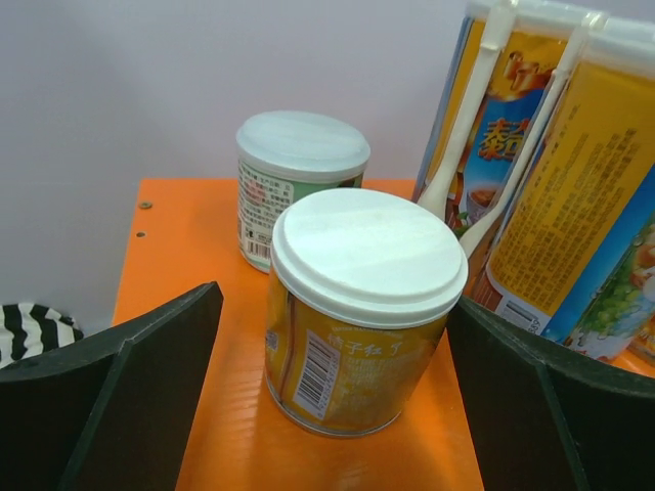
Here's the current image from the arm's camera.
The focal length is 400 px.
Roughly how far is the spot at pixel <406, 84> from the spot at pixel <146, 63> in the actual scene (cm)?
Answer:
29.2 centimeters
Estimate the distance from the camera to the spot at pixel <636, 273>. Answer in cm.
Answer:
12.4 centimeters
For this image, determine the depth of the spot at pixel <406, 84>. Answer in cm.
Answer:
48.4 centimeters
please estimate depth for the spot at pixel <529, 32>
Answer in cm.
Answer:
16.6 centimeters
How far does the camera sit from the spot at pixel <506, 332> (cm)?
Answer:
10.2 centimeters
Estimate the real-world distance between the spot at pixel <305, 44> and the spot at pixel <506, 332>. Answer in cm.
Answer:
41.9 centimeters
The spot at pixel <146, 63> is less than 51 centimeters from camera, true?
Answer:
Yep
